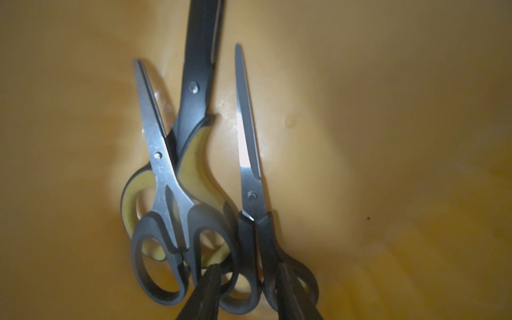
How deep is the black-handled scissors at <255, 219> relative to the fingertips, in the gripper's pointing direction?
2.2cm.
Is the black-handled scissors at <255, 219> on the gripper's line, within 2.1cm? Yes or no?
Yes.
